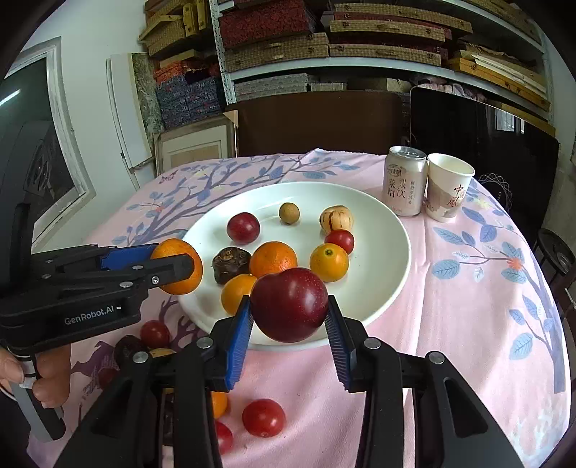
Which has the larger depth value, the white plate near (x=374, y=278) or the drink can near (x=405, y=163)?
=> The drink can
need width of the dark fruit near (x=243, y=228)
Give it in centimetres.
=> Approx. 3.9 centimetres
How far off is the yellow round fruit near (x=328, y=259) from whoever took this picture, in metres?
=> Approx. 0.189 metres
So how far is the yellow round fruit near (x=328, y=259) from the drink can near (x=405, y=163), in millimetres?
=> Approx. 170 millimetres
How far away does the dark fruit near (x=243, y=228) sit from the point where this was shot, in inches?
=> Approx. 9.8 inches
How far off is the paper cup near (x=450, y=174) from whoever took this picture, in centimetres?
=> Approx. 21.0 centimetres
